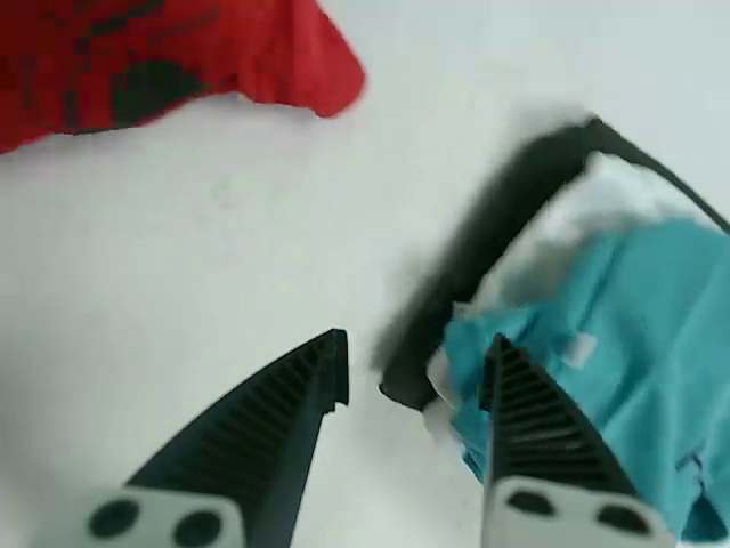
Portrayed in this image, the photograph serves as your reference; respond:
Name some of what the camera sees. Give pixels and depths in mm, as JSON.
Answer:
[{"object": "red shirt", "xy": [172, 56], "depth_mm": 230}, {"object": "black shirt", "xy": [513, 217], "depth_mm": 251}, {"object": "teal shirt", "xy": [606, 330], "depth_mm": 210}]

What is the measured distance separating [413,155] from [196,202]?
108 mm

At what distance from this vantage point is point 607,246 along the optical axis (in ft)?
0.709

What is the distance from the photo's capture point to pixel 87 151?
23.6cm

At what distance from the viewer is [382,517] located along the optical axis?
0.285 meters

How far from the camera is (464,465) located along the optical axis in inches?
11.29

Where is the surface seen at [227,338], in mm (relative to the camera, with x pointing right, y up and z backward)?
(-74, -32, -257)

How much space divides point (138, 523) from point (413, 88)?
0.744 ft

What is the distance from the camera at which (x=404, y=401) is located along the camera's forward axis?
25.9cm

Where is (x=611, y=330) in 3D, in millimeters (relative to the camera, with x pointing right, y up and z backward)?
(96, -23, -210)

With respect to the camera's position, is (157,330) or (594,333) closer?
(594,333)

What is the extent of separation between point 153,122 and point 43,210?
64 mm

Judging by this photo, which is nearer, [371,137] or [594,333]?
[594,333]

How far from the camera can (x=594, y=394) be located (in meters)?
0.212

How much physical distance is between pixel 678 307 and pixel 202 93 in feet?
0.739

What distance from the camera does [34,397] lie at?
0.817ft

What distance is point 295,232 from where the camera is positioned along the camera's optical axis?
0.835 ft
